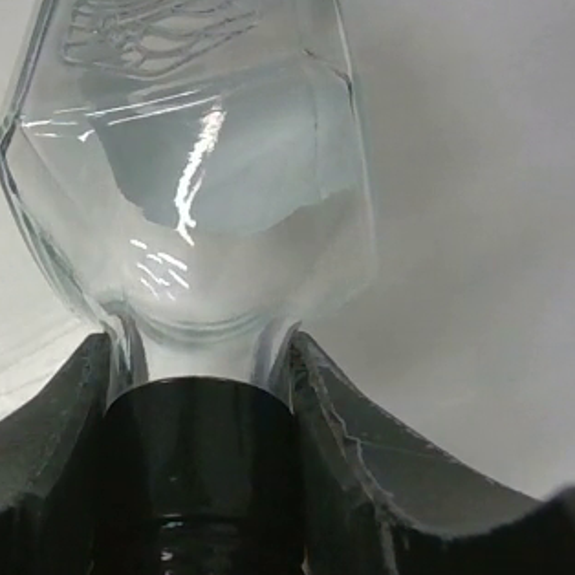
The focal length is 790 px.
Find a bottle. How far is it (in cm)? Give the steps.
Location: (178, 149)
Edges: (46, 274), (373, 229)
Size in the image = sqrt((373 - 46)^2 + (274 - 229)^2) = 330 px
True size ≈ 6.0 cm
Distance = focal length * true size / size in the image = 790 * 6.0 / 330 = 14.4 cm
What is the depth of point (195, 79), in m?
0.135
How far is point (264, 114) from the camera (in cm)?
13.3
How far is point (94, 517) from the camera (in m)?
0.099
